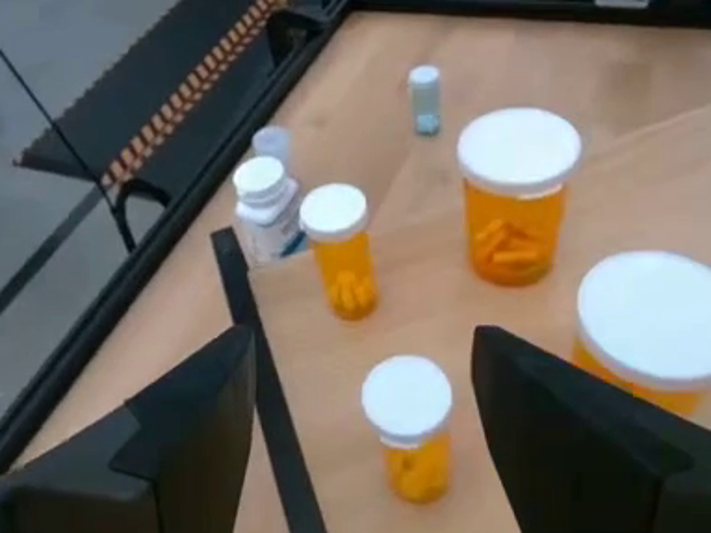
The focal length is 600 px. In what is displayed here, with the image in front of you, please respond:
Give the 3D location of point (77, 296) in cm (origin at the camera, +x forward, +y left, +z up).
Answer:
(169.3, 81.2, -8.7)

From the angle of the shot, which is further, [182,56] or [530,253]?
[182,56]

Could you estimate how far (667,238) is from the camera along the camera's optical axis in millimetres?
276

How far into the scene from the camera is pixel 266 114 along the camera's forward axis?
61.9 cm

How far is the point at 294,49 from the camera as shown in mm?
674

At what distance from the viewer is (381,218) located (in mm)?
512

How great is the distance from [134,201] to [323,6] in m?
1.230

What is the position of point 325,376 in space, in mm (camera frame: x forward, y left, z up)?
(255, 13, -46)

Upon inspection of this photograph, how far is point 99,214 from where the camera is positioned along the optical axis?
1916 millimetres

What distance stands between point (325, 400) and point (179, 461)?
188mm

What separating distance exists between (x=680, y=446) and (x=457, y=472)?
16.7cm

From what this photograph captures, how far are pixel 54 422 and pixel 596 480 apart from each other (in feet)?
1.458

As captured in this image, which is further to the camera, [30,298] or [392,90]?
[30,298]

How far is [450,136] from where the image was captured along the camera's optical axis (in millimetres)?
566

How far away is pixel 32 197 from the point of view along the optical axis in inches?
79.91

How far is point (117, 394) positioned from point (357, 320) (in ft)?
0.828

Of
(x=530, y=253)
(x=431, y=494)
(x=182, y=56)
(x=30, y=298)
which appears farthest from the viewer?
(x=182, y=56)

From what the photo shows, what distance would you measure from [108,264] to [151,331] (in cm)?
141.2

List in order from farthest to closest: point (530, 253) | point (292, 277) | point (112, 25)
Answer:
point (112, 25) → point (292, 277) → point (530, 253)

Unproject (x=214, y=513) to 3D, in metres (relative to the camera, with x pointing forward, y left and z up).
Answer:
(0.077, 0.018, -0.032)

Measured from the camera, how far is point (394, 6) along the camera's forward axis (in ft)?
2.370

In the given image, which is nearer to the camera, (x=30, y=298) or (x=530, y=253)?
(x=530, y=253)

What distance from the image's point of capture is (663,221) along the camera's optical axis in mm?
283
